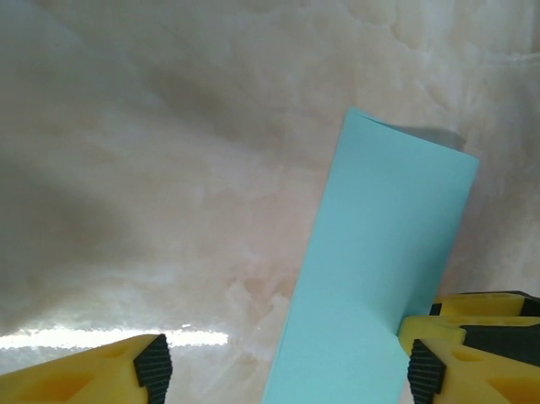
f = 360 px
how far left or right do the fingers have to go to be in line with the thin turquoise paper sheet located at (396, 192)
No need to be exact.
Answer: Right 5cm.
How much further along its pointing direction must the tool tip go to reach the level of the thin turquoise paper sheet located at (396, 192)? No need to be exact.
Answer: 10cm.
